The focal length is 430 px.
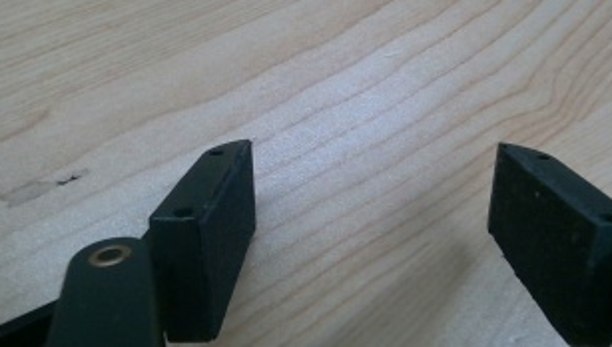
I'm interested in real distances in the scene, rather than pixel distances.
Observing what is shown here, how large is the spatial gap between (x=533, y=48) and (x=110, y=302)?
145 millimetres

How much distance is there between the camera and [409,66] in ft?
0.436

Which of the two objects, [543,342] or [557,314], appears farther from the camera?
[543,342]

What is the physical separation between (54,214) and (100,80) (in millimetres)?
39

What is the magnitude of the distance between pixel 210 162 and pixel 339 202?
0.132 ft

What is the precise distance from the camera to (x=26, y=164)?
11.1 centimetres

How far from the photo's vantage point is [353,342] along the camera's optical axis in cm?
9.9

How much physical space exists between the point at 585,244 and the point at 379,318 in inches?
1.96

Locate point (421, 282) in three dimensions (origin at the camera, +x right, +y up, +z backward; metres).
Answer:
(0.028, -0.026, -0.106)

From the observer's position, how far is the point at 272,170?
0.115 m

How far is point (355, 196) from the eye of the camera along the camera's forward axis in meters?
0.114

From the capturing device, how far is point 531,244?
8.1cm

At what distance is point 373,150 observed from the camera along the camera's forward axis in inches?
4.71

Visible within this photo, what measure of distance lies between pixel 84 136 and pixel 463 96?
10.8 cm

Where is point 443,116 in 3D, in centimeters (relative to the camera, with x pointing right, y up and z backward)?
(4.1, 1.7, -12.6)

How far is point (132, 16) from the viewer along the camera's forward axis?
132 mm

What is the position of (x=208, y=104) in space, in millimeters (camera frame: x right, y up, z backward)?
(-27, 19, -121)

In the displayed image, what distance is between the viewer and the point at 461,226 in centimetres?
11.3

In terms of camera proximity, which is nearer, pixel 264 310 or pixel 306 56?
pixel 264 310

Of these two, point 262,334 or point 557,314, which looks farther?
point 262,334

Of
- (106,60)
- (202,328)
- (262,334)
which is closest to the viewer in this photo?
(202,328)

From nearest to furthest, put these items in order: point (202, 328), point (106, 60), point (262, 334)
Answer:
1. point (202, 328)
2. point (262, 334)
3. point (106, 60)
